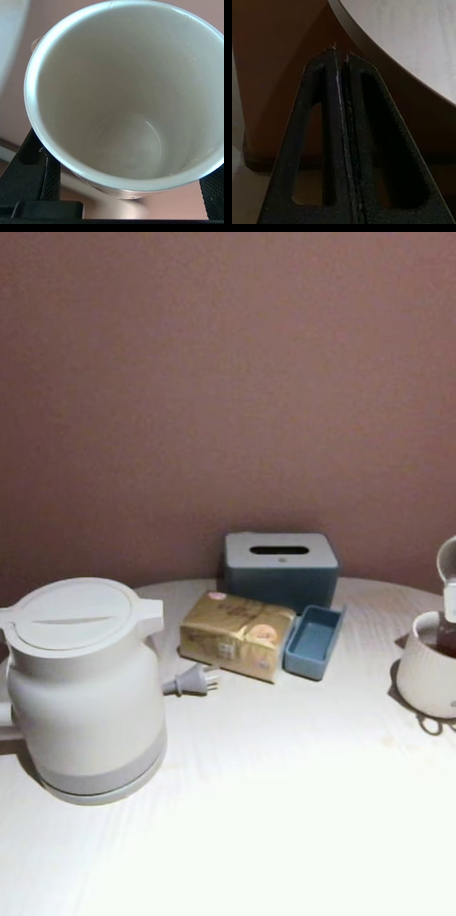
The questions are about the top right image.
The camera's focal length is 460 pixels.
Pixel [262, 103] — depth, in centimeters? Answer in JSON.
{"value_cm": 95.0}

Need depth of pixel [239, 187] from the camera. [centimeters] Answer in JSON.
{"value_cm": 106.3}

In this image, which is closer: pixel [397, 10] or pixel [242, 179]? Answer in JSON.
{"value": "pixel [397, 10]"}

